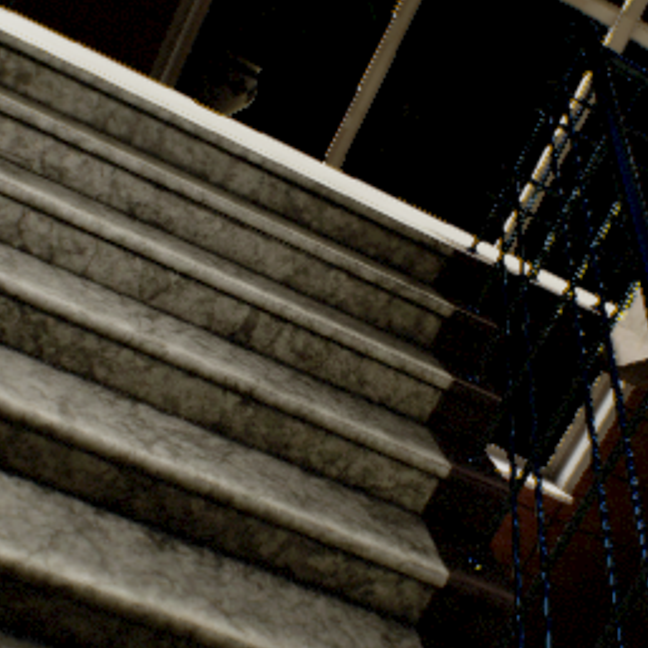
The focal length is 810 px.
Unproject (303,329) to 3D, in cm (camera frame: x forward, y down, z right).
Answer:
(251, 1, -7)

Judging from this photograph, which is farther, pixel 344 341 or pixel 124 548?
pixel 344 341

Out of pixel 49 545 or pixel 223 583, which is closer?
pixel 49 545

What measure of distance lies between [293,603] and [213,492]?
0.33m

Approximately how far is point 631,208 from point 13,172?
1.79 metres

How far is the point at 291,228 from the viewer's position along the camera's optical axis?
279 centimetres

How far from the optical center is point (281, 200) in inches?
117

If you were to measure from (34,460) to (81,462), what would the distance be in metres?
0.11

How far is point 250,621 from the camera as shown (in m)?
1.83

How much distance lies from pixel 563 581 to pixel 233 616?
525 cm

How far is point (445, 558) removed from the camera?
2.19 metres

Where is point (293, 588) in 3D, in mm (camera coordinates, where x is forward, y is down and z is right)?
(2040, 658, -80)

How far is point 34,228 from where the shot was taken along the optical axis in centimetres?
232

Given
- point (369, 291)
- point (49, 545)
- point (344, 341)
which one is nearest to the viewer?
point (49, 545)

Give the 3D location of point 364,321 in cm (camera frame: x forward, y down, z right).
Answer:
(281, -1, 13)

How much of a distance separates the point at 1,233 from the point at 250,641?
53.1 inches

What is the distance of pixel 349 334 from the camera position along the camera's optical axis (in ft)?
8.22

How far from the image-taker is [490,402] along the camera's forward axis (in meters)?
2.62

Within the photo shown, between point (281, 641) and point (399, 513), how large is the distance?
0.63m

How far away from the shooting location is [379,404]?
260 cm

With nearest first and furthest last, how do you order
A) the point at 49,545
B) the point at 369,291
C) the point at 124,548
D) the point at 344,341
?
the point at 49,545
the point at 124,548
the point at 344,341
the point at 369,291

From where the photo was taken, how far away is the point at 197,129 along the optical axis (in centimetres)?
283

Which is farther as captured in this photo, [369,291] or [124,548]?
[369,291]
